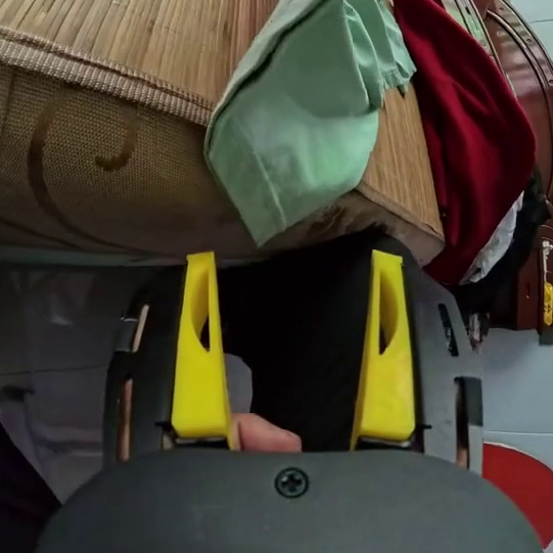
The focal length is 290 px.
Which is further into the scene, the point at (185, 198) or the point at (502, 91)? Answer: the point at (502, 91)
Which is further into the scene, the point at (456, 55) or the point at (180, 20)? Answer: the point at (456, 55)
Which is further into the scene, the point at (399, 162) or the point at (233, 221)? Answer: the point at (399, 162)
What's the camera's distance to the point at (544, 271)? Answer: roughly 0.955 meters
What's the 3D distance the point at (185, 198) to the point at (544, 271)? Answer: roughly 1.478 meters
